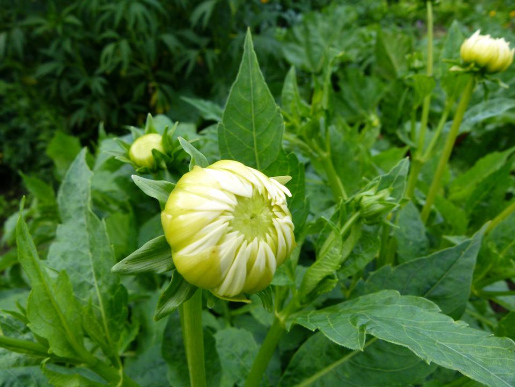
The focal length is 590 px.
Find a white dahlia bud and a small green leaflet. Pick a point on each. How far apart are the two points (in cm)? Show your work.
White dahlia bud: at (228, 228), depth ~ 20.6 cm
Small green leaflet: at (250, 117), depth ~ 26.3 cm
Gap across the image ~ 4.6 cm
Depth gap = 26.3 - 20.6 = 5.7 cm
Distance = sqrt(gap across the image**2 + depth gap**2) = sqrt(4.6**2 + 5.7**2) = 7.3 cm
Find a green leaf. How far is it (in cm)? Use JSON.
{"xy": [87, 255], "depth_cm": 28.2}
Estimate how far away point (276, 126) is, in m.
0.263
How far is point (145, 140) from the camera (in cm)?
26.7
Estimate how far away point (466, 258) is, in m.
0.275
